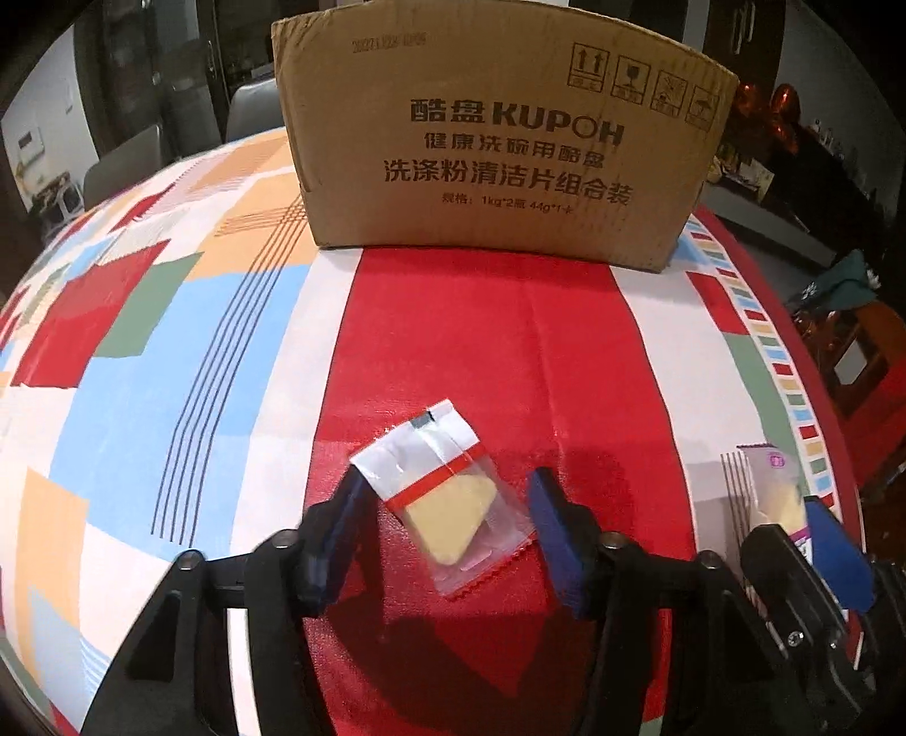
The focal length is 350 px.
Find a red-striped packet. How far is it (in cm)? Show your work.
Pixel: (432, 471)
Edge pixels: (404, 525), (493, 465)
Size in the image = √((493 − 404)² + (525 − 465)²) = 107 px
Real size ≈ 3.8 cm
Depth = focal length × real size ÷ size in the image = 350 × 3.8 ÷ 107 = 12.4 cm
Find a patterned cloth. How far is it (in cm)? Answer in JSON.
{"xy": [199, 369], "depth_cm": 15.2}
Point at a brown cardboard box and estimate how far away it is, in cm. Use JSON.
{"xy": [486, 123], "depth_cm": 12.8}
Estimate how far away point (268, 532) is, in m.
0.111
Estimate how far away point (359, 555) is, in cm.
10.9
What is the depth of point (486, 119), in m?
0.126
